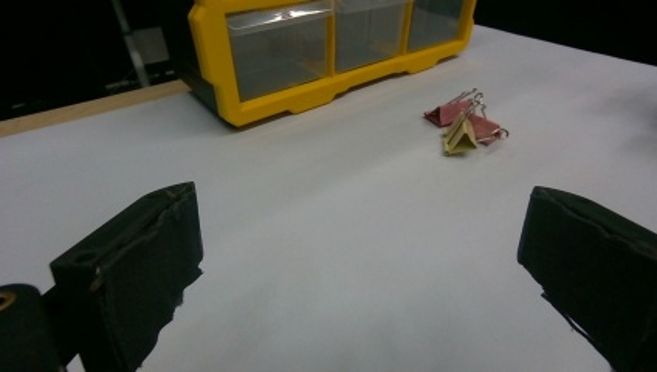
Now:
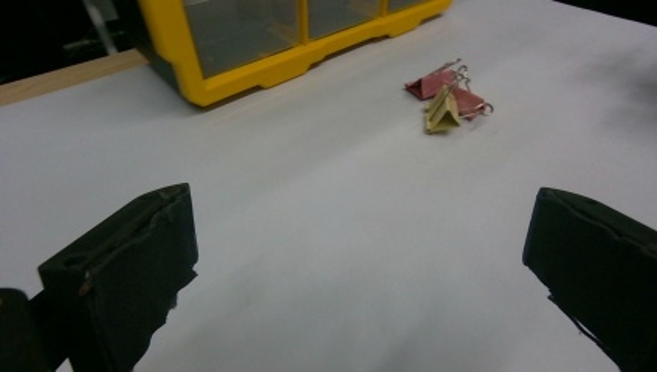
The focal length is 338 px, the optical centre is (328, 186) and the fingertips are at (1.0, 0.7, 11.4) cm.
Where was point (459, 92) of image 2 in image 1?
[475, 118]
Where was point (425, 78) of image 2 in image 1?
[443, 106]
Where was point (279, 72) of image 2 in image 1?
[307, 99]
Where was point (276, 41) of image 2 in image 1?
[305, 73]
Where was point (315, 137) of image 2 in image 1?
[339, 156]
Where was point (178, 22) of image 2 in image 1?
[224, 50]
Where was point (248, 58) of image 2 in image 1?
[280, 86]
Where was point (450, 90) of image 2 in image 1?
[467, 116]
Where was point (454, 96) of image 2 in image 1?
[471, 122]
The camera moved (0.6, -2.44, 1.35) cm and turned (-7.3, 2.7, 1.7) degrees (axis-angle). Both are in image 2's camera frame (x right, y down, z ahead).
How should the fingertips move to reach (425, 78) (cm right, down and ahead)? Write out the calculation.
Same point in image 1: (443, 106)
Lens distortion: small
With the camera's turn undone = (443, 106) rotated by (7.3, -2.7, -1.7) degrees = (427, 57)
Disparity in y = 57 − 78 = -21 px
Pixels from centre = 57 − 186 = -129 px
Depth = (focal length × move down − pixels from centre × move ahead) / disparity = (338 × (-2.44) − (-129) × 1.35) / (-21) = (-824.72 − (-174.15)) / (-21) = -650.57 / (-21) = 31.0 cm
Right of the camera = (x − centre x) × depth / focal length = (425 − 328) × 31.0 / 338 = 8.9 cm
Down from the camera = (y − centre y) × depth / focal length = (78 − 186) × 31.0 / 338 = -9.9 cm
From the fingertips = (right, down, depth) − fingertips = (8.9, -9.9, 31.0) − (1.0, 0.7, 11.4) = (7.9, -10.6, 19.6) cm
Between the fingers? no
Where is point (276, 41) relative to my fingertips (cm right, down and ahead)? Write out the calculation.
Same point in image 1: (305, 73)
Lens distortion: small
With the camera's turn undone = (305, 73) rotated by (7.3, -2.7, -1.7) degrees = (283, 23)
Disparity in y = 23 − 41 = -18 px
Pixels from centre = 23 − 186 = -163 px
Depth = (focal length × move down − pixels from centre × move ahead) / disparity = (338 × (-2.44) − (-163) × 1.35) / (-18) = (-824.72 − (-220.05)) / (-18) = -604.67 / (-18) = 33.6 cm
Right of the camera = (x − centre x) × depth / focal length = (276 − 328) × 33.6 / 338 = -5.2 cm
Down from the camera = (y − centre y) × depth / focal length = (41 − 186) × 33.6 / 338 = -14.4 cm
From the fingertips = (right, down, depth) − fingertips = (-5.2, -14.4, 33.6) − (1.0, 0.7, 11.4) = (-6.2, -15.1, 22.2) cm
Between the fingers? no
